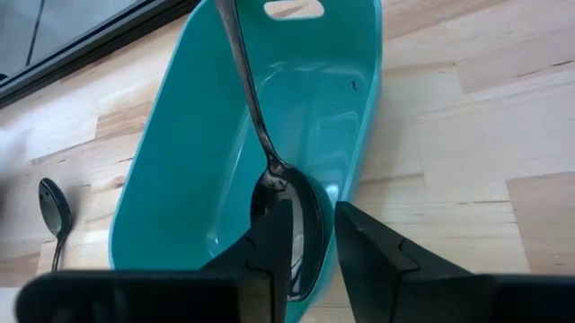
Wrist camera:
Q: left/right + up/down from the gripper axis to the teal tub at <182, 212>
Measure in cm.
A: 7.0 left / 2.9 down
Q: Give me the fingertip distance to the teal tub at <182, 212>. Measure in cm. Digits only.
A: 9.1
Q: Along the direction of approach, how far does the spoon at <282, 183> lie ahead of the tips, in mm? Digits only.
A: 41
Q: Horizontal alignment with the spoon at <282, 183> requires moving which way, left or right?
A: left
